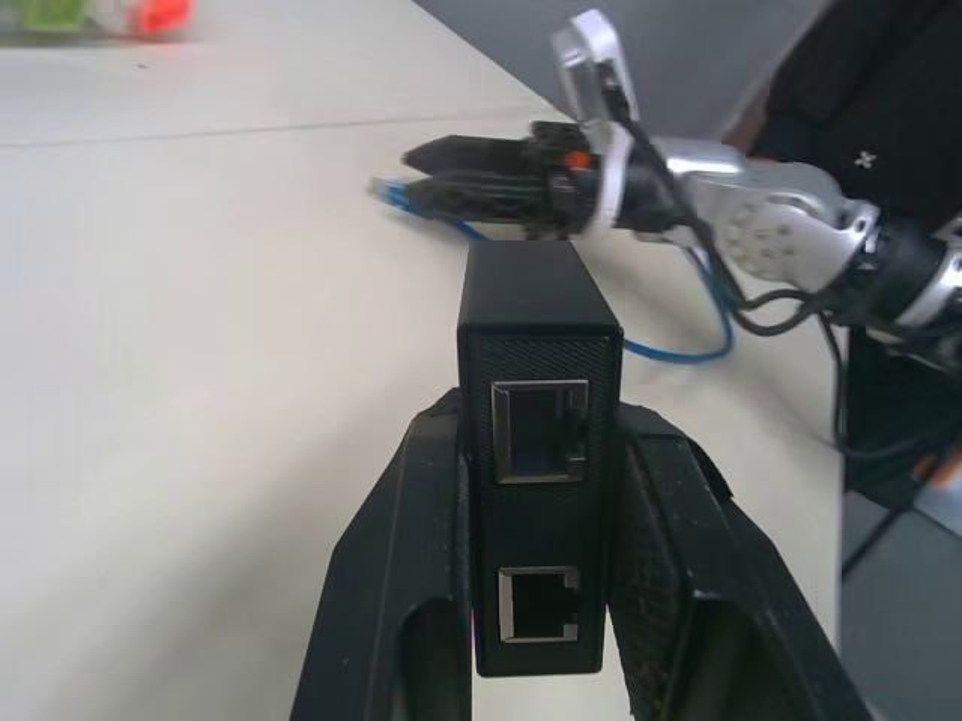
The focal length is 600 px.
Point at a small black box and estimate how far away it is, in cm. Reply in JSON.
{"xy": [538, 331], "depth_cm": 7.3}
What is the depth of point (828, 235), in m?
0.32
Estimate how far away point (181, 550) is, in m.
0.18
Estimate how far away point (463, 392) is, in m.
0.08
